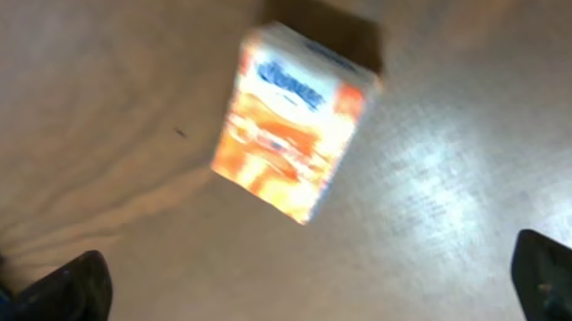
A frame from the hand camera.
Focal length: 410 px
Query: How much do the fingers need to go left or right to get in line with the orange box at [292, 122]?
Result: 0.3 centimetres left
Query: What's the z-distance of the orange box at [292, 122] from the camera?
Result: 16.6 centimetres
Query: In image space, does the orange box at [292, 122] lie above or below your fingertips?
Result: above
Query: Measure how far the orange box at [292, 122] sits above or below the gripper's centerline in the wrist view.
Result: 0.4 centimetres up
